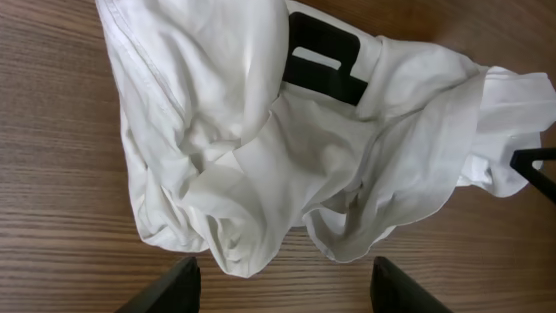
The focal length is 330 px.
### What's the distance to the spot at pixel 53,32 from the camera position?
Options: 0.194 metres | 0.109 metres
0.194 metres

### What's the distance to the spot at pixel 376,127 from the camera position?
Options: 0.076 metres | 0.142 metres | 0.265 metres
0.265 metres

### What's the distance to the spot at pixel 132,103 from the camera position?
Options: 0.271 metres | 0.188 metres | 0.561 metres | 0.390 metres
0.188 metres

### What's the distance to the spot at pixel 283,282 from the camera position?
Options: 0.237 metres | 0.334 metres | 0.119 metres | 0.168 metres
0.334 metres

